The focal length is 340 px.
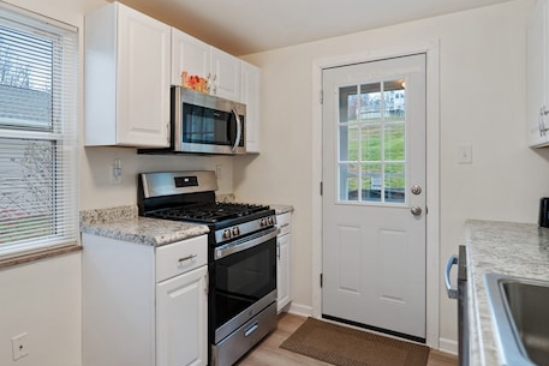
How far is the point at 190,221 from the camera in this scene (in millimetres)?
2028

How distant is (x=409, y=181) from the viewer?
99.6 inches

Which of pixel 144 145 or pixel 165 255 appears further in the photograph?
pixel 144 145

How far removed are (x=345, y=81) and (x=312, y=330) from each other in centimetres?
193

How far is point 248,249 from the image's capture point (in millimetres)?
2244

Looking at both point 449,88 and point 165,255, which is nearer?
point 165,255

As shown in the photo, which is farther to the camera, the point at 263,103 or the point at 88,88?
the point at 263,103

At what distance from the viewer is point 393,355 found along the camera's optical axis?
236cm

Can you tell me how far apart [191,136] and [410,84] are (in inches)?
62.6

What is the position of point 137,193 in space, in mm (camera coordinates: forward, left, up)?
(2284, 942, -71)

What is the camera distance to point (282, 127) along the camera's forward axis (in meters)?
2.97

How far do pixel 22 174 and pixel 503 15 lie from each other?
299cm

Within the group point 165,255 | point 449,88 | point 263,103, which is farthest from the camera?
point 263,103

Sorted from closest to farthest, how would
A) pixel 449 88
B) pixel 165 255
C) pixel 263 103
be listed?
pixel 165 255
pixel 449 88
pixel 263 103

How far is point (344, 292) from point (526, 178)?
1.45 metres

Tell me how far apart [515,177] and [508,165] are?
3.3 inches

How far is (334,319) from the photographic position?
9.26 feet

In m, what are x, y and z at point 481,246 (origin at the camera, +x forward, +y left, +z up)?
(1.61, -0.91, -0.28)

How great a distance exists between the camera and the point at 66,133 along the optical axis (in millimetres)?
1865

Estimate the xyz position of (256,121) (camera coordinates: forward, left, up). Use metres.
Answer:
(2.97, 0.17, 0.54)

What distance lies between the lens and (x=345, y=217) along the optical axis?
2.75 meters

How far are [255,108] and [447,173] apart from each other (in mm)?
1555

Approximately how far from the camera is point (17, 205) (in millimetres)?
1690
